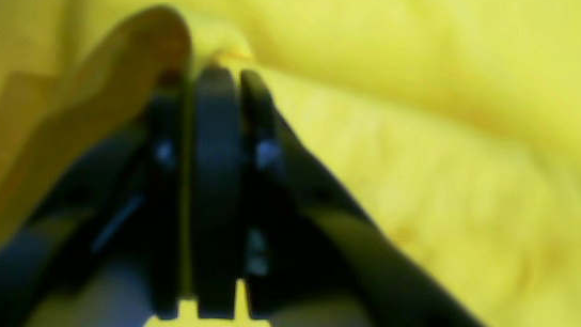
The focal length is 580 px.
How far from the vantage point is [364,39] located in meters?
0.198

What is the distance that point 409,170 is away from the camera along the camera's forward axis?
19.5cm

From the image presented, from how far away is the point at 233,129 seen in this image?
0.313ft

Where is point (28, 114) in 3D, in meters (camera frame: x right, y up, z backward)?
(-0.069, 0.013, -0.145)

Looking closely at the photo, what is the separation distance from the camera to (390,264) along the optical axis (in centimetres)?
7.5

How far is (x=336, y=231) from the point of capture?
79 mm

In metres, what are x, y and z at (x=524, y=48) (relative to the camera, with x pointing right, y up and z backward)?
(0.085, 0.043, -0.228)

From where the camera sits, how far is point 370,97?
7.78 inches

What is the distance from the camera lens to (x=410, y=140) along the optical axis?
0.199 m

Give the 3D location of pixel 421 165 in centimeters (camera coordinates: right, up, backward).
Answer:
(4.1, 0.0, -19.7)

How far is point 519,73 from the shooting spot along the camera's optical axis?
0.738 ft

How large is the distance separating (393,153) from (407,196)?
0.046ft

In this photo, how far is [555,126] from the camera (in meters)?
0.229
